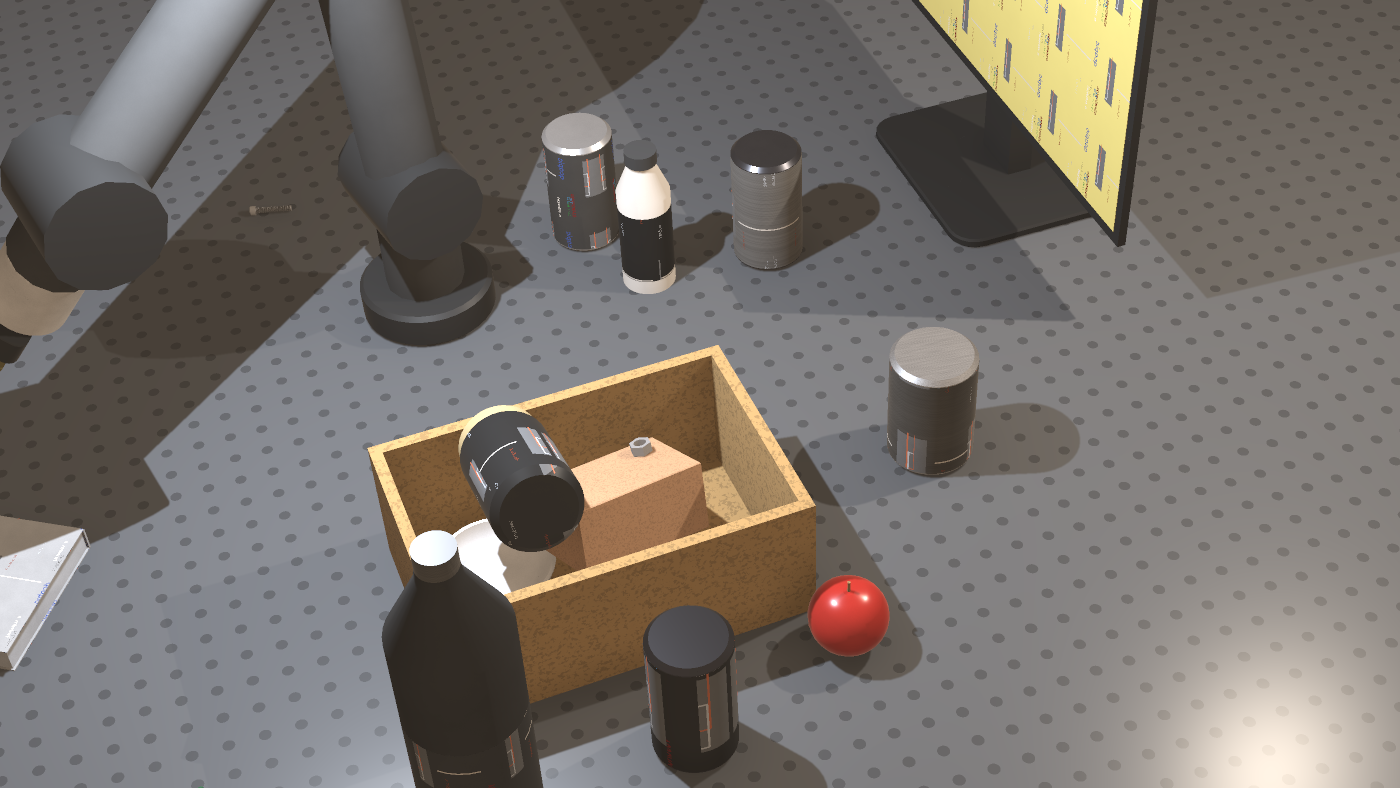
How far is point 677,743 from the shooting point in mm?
1478

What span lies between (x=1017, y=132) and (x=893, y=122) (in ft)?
0.505

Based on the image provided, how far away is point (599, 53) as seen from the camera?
86.77 inches

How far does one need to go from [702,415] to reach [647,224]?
9.13 inches

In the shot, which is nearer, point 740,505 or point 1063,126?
point 740,505

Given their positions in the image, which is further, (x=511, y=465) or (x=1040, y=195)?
(x=1040, y=195)

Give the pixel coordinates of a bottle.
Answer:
(645, 221)

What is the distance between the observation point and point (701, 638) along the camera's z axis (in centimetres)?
144.1

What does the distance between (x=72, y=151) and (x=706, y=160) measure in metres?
0.734

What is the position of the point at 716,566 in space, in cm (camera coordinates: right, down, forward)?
(1.3, 13.1, 153.6)

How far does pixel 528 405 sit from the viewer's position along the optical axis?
1627 mm

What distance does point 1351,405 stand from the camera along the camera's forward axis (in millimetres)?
1759

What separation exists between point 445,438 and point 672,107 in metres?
0.639

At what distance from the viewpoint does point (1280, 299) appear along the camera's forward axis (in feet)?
6.115

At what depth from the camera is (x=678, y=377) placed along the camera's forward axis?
65.52 inches

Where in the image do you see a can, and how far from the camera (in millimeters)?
(767,199), 1861 millimeters

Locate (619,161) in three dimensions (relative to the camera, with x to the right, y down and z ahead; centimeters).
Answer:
(-8.2, -23.8, 206.0)

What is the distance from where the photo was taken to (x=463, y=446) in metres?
1.572

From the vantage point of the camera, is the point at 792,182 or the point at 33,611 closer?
the point at 33,611
